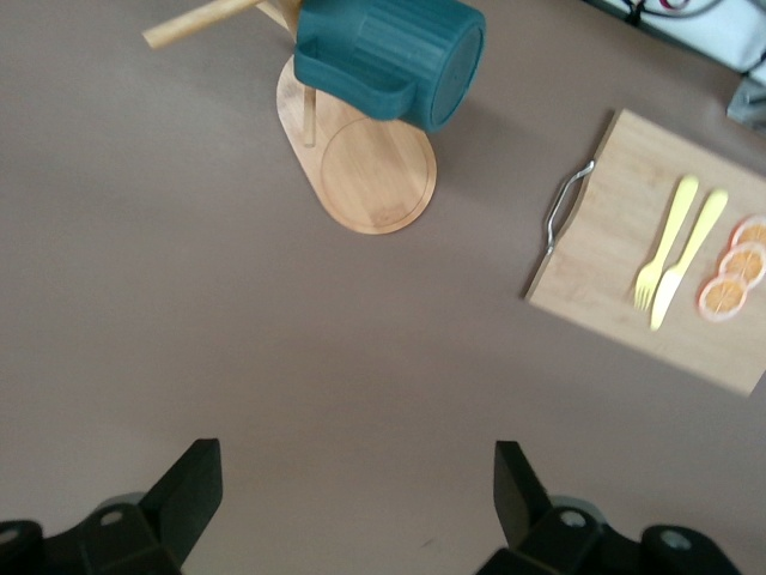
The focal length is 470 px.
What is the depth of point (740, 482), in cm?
64.3
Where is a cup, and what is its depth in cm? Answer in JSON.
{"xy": [400, 59], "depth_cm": 26.5}
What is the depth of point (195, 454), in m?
0.137
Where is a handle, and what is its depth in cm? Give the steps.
Location: (713, 206)
Edges: (681, 272), (722, 189)
Size in pixels = √((722 - 681)² + (272 - 189)²) = 93 px
True size ≈ 10.3 cm
Distance from the camera = focal length · true size / size in pixels = 470 · 10.3 / 93 = 52.1 cm
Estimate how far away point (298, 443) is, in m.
0.593
